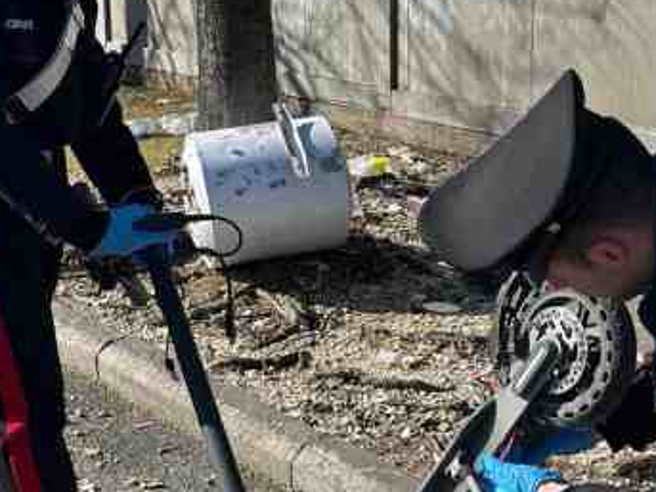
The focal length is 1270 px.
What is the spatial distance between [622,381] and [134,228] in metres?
1.39

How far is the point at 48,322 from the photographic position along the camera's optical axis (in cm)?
342

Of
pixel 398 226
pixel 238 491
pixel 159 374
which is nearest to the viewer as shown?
pixel 238 491

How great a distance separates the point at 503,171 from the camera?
189cm

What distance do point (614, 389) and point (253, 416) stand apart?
8.55ft

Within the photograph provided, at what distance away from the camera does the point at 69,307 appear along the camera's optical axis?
19.1 ft

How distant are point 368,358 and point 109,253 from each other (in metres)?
2.19

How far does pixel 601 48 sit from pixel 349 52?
2.69 m

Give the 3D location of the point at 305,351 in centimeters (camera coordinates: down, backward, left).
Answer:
(43, -519, 9)

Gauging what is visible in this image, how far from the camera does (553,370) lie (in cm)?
216

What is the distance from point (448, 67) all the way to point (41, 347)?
21.0ft

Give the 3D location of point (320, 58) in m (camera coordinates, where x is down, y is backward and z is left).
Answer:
(-1.55, -10.64, 0.06)

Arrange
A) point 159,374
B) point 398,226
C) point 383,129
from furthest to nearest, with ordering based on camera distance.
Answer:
point 383,129 > point 398,226 > point 159,374

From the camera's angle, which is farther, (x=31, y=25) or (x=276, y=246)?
(x=276, y=246)

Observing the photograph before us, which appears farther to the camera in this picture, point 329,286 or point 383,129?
point 383,129

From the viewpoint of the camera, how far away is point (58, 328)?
5.54m

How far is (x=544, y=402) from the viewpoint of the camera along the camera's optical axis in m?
2.20

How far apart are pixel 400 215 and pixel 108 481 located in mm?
2819

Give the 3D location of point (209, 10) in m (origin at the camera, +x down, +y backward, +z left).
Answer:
(-1.22, -6.74, 0.61)

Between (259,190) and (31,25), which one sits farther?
(259,190)

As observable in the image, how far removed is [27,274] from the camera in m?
3.38

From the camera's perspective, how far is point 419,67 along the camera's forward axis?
9616 millimetres

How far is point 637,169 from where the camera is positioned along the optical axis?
188 cm
